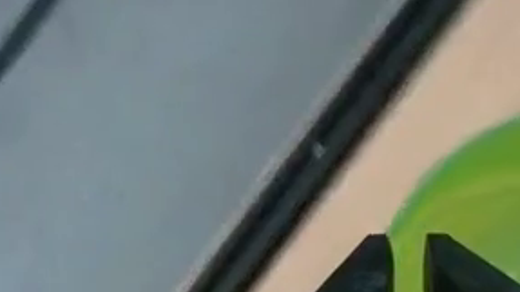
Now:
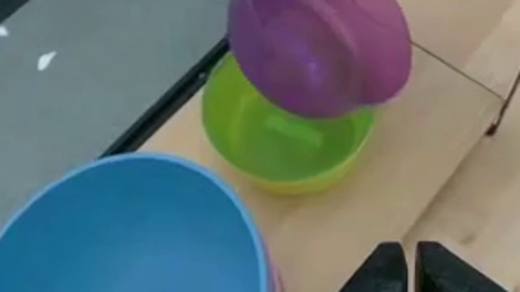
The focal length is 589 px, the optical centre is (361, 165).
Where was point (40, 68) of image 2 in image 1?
out of view
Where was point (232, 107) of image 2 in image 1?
hidden
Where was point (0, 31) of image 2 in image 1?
out of view
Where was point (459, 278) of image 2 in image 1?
on the gripper
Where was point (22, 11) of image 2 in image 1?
out of view
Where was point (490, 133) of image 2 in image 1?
out of view
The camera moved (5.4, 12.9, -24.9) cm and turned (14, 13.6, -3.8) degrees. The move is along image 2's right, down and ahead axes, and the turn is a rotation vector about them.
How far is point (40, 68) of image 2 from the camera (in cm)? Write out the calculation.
Same point in image 1: out of view, so can't triangulate
Depth ≈ 152.8 cm
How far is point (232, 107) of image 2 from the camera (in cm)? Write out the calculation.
Same point in image 1: hidden, so can't triangulate
Depth ≈ 43.3 cm
